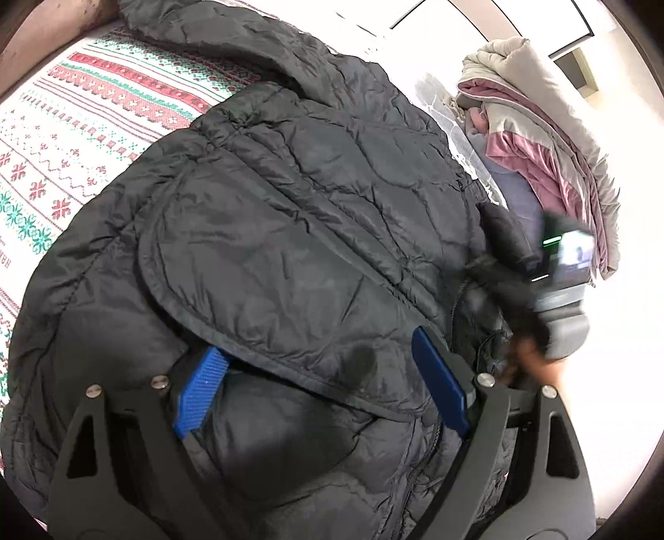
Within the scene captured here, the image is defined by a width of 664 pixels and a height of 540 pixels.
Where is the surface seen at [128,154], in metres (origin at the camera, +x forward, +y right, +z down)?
(0.122, -0.128, -0.069)

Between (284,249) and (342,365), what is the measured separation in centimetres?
6.5

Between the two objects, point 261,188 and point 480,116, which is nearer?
point 261,188

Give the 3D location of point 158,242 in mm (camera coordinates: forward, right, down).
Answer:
(98, -73, -8)

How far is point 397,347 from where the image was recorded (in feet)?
0.455

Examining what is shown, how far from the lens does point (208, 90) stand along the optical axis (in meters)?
0.170

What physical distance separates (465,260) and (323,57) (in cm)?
28.5

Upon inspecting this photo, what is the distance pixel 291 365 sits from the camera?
109 millimetres

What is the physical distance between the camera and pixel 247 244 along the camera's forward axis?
11.9 cm

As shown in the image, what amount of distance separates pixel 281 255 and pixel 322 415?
8.3 cm

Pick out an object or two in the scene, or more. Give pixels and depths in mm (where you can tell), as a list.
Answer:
- patterned bedspread [83, 108]
- black quilted puffer jacket [291, 200]: 152 mm

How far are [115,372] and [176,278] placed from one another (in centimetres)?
5.2

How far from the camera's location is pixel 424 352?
0.099 m

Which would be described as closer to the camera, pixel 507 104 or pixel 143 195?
pixel 143 195

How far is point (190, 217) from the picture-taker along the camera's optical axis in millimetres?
109

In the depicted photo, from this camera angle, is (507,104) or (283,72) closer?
(283,72)

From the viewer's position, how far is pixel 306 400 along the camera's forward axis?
4.36 inches

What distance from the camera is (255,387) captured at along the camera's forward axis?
0.340 feet
